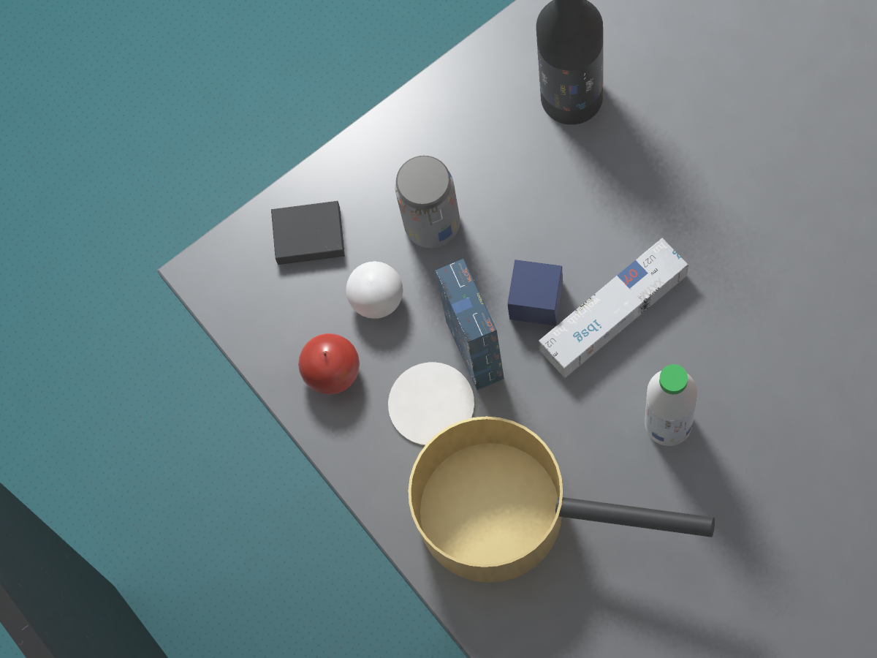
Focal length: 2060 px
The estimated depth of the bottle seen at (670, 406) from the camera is 2.24 m.
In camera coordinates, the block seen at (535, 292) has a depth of 2.38 m.
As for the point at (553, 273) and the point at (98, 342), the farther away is the point at (98, 342).
